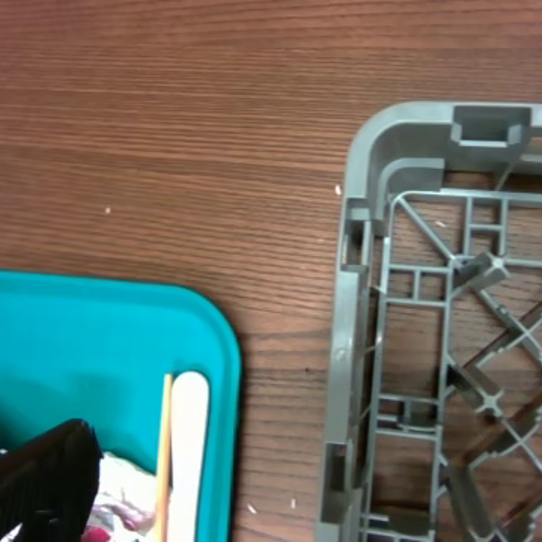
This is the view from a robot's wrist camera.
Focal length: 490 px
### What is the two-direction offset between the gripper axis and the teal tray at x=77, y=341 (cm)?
16.1 centimeters to the left; 10.1 centimeters down

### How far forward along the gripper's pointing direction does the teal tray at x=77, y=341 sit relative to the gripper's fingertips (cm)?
19.2 centimeters

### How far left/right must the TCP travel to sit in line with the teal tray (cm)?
16.1 centimeters to the left

